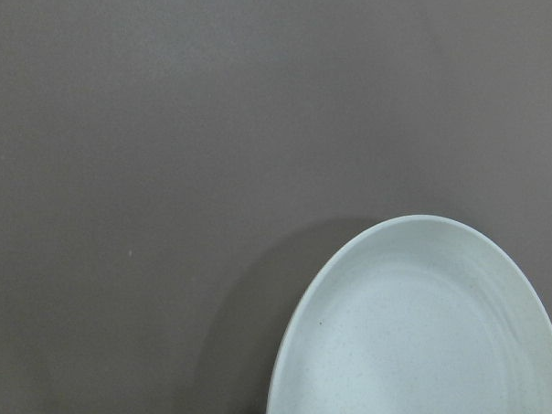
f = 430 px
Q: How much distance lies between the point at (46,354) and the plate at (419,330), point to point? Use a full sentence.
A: Taking depth into account, the point at (46,354) and the plate at (419,330) are 186 mm apart.
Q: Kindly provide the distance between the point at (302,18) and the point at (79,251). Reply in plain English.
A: Straight-line distance, the point at (302,18) to the point at (79,251): 181 mm.
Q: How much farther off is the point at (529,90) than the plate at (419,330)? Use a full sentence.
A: How much farther the point at (529,90) is than the plate at (419,330) from the camera: 107 mm.
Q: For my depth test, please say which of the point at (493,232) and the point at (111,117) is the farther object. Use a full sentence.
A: When the point at (493,232) and the point at (111,117) are compared by camera distance, the farther is the point at (493,232).
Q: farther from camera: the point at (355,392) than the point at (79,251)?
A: Yes
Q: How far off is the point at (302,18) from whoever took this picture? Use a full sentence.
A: The distance between the lens and the point at (302,18) is 253 mm.
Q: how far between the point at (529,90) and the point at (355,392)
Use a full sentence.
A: The point at (355,392) lies at a distance from the point at (529,90) of about 286 mm.
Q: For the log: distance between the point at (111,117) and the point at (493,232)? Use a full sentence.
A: The segment joining the point at (111,117) and the point at (493,232) has a length of 252 mm.
